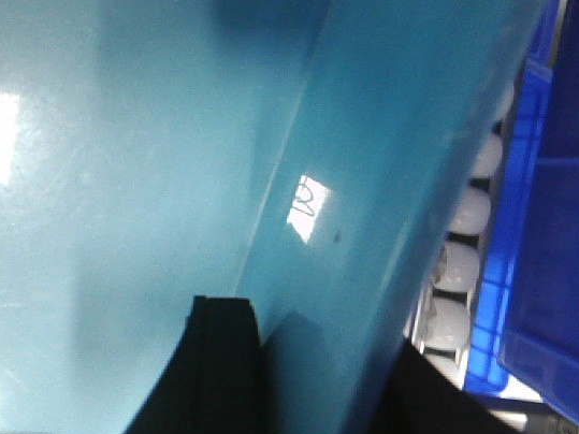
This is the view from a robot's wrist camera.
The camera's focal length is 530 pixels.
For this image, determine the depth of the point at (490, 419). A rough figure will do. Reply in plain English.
The point at (490, 419) appears at a camera distance of 7 cm.

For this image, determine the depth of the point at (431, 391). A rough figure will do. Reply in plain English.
The point at (431, 391) appears at a camera distance of 8 cm.

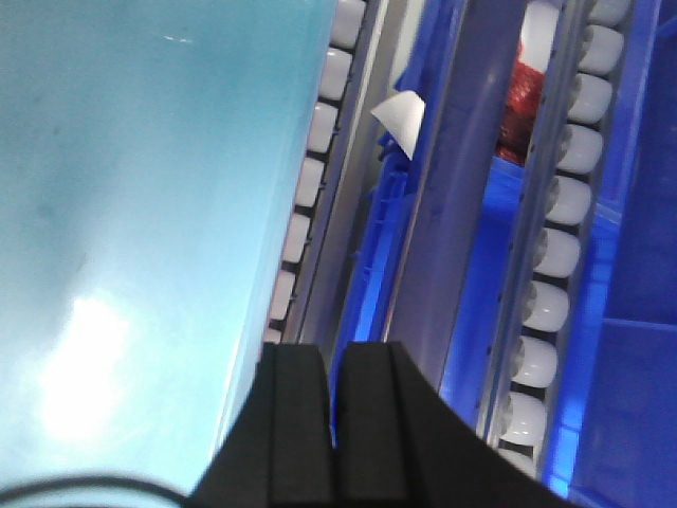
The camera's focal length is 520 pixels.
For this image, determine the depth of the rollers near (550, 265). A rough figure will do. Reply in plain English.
The rollers near (550, 265) appears at a camera distance of 33 cm.

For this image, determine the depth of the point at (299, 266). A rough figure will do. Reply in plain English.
The point at (299, 266) appears at a camera distance of 31 cm.

